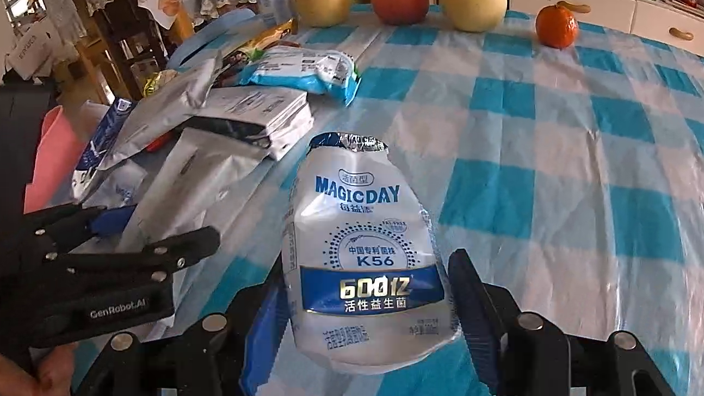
width across the crushed white MAGICDAY bottle located at <364, 248> (centimetres)	5.0
3D dist the crushed white MAGICDAY bottle located at <364, 248> to the blue-checked tablecloth located at <592, 193> (centimetres)	16.8
more distant of the blue-checked tablecloth located at <592, 193> / the crushed white MAGICDAY bottle located at <364, 248>	blue-checked tablecloth
